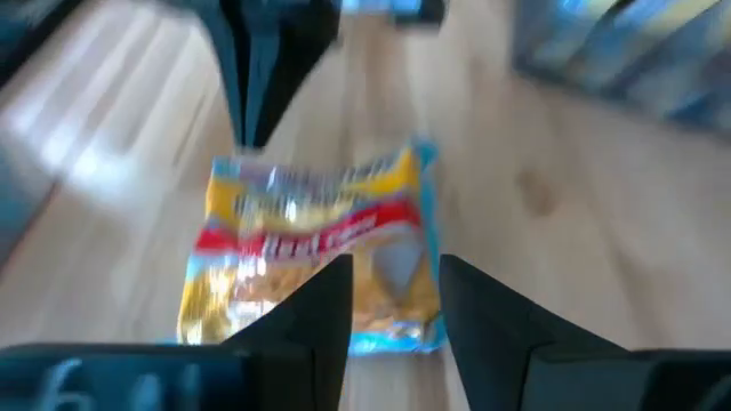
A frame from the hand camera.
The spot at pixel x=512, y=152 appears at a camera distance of 9.7 inches.
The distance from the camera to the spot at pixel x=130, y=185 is 10.7 inches.
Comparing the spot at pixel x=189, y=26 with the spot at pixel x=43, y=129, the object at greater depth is the spot at pixel x=189, y=26.
